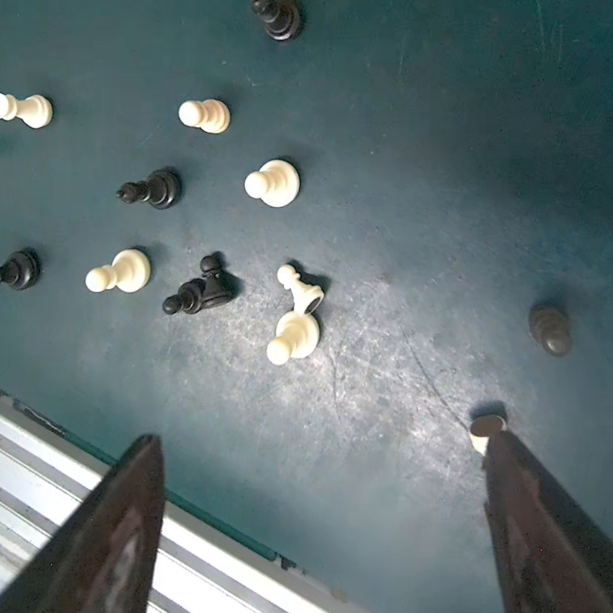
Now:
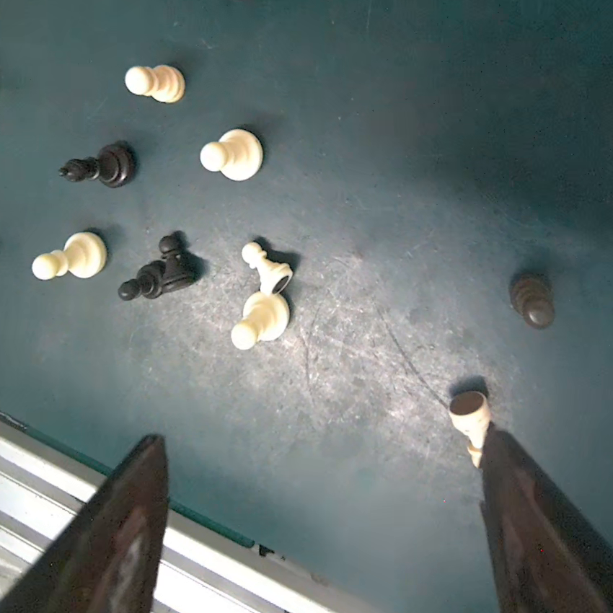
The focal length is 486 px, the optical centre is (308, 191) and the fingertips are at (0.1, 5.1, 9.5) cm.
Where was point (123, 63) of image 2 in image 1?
[177, 97]
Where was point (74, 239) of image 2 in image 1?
[122, 255]
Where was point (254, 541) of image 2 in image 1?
[278, 553]
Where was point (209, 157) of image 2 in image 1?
[253, 186]
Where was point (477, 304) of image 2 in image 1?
[497, 332]
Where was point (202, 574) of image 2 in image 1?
[227, 583]
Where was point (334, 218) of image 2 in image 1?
[364, 245]
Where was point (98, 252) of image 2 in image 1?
[143, 268]
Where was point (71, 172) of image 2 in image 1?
[126, 194]
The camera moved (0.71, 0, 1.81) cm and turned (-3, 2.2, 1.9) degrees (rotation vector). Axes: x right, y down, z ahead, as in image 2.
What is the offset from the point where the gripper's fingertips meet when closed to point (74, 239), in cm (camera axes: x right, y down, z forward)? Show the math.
In image 1: (122, 255)
Lens distortion: small
Without the rotation = (122, 255) rotated by (3, -2.2, -1.9) degrees = (103, 237)
Shift in x = 103 − 74 = 29 px
Pixels from centre = 103 − 308 = -205 px
Depth = (focal length × move right − pixels from centre × move ahead) ÷ shift = (486 × 0.71 − (-205) × 1.81) ÷ 29 = (345.06 − (-371.05)) ÷ 29 = 716.11 ÷ 29 = 24.7 cm
Right of the camera = (x − centre x) × depth ÷ focal length = (74 − 308) × 24.7 ÷ 486 = -11.9 cm
Down from the camera = (y − centre y) × depth ÷ focal length = (239 − 191) × 24.7 ÷ 486 = 2.4 cm
Offset = (right, down, depth) − fingertips = (-11.9, 2.4, 24.7) − (0.1, 5.1, 9.5) = (-12.0, -2.7, 15.2) cm
Would closing now pinch that exact spot? no
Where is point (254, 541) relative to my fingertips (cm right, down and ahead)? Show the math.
In image 1: (278, 553)
Lens distortion: small
Without the rotation = (278, 553) rotated by (3, -2.2, -1.9) degrees = (272, 517)
Shift in y = 517 − 541 = -24 px
Pixels from centre = 517 − 191 = 326 px
Depth = (focal length × move down − pixels from centre × move ahead) ÷ shift = (486 × 0 − 326 × 1.81) ÷ (-24) = (0 − 590.06) ÷ (-24) = -590.06 ÷ (-24) = 24.6 cm
Right of the camera ≈ -2.7 cm
Down from the camera ≈ 16.5 cm
Offset = (right, down, depth) − fingertips = (-2.7, 16.5, 24.6) − (0.1, 5.1, 9.5) = (-2.8, 11.4, 15.1) cm
Would closing now pinch that exact spot? no
